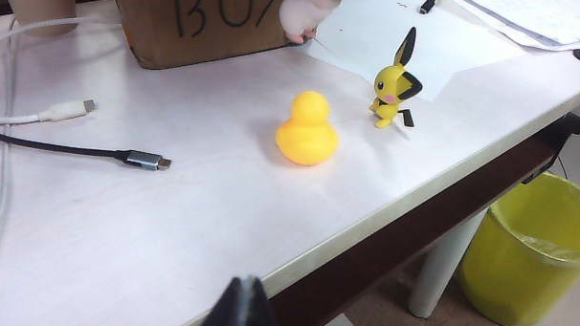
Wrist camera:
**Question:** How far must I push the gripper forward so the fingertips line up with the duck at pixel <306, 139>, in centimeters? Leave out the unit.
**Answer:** 18.8

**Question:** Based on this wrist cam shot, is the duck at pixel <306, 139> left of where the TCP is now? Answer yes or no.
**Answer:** no

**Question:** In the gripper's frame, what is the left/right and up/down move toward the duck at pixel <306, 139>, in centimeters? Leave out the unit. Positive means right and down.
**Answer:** (1.8, 7.6)

